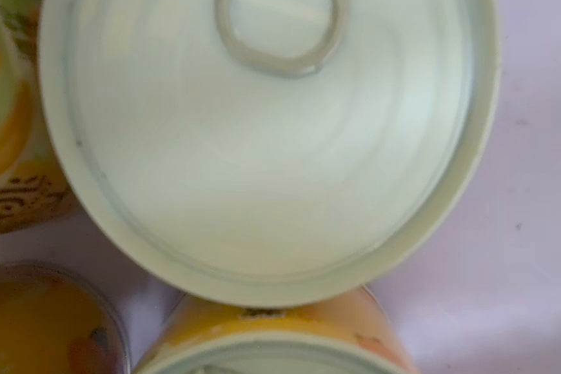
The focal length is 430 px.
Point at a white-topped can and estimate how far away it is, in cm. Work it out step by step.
Pixel: (268, 28)
Opposite edges: (42, 78), (497, 78)
Size in pixels = 497 − 42 = 455 px
True size ≈ 7.4 cm
Distance from the camera = focal length × true size ÷ size in pixels = 430 × 7.4 ÷ 455 = 7.0 cm
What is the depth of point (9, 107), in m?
0.073
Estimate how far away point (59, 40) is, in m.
0.070
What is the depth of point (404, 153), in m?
0.073
